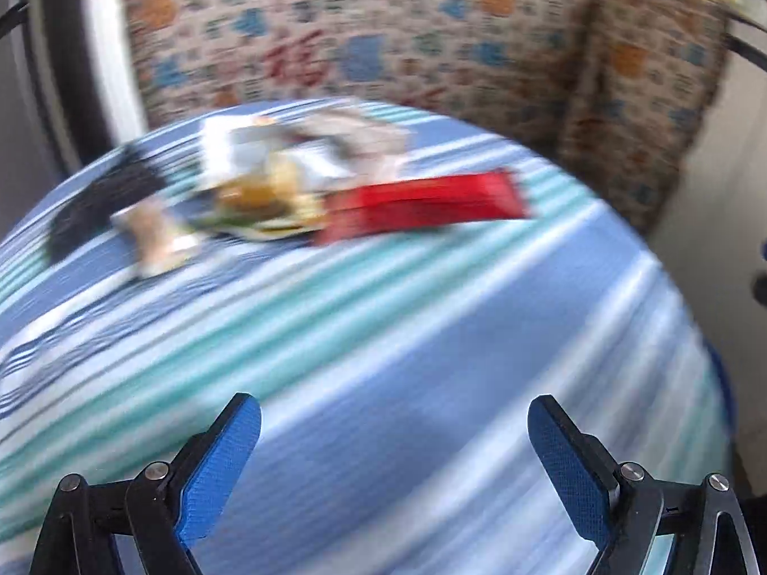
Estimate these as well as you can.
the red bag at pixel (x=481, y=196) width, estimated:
3 centimetres
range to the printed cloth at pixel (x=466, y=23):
50 centimetres
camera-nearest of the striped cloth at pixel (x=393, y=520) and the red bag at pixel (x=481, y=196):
The striped cloth
